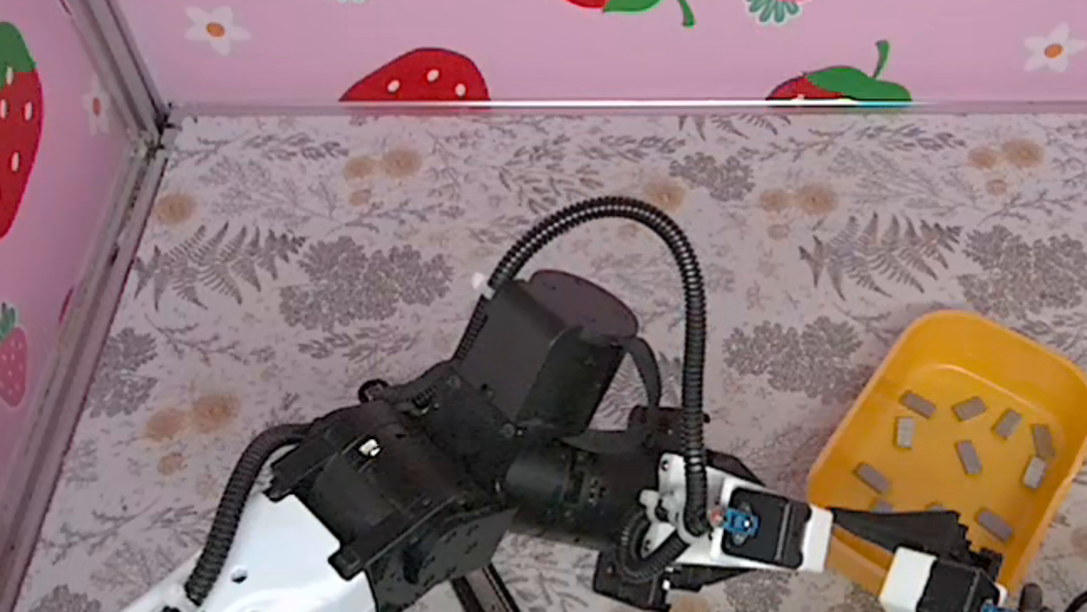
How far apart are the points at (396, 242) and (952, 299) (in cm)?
51.3
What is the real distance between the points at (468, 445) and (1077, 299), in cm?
71.1
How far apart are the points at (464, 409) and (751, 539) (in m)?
0.142
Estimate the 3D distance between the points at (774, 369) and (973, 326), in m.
0.172
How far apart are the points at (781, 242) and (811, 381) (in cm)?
15.4
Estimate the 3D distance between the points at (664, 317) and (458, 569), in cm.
55.9
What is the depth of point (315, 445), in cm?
52.1
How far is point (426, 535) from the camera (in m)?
0.509
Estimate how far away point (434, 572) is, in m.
0.516
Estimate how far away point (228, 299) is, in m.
1.095
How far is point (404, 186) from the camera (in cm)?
118.1
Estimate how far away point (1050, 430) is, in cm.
100.3
